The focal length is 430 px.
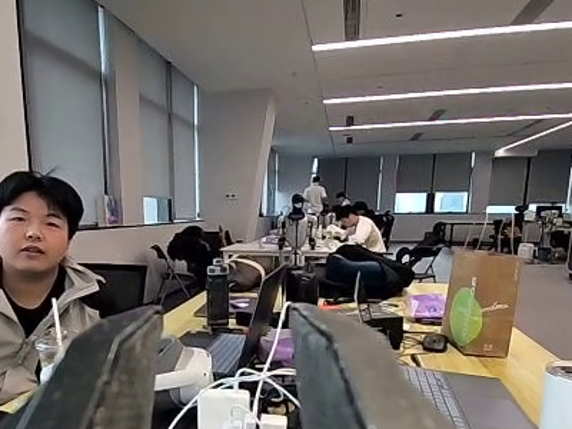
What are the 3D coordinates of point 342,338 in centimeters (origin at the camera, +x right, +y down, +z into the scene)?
(1.0, 2.2, 7.6)

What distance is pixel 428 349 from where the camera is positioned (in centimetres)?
120.3

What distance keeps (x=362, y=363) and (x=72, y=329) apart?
1.00m

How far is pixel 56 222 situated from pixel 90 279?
165 millimetres

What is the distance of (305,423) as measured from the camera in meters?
0.08

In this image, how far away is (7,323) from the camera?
2.875 feet

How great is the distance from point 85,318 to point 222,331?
0.45m

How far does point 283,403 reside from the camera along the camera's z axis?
0.65 m

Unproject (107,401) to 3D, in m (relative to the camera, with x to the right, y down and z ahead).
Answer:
(-0.027, 0.028, 0.059)

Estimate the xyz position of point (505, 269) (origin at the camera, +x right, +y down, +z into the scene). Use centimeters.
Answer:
(55.6, 14.9, 119.6)

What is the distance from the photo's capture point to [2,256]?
0.90 meters

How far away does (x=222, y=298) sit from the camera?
137.8cm

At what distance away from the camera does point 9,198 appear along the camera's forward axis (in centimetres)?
90.9

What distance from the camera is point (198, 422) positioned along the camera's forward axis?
651 mm

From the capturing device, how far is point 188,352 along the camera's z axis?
75.2 centimetres
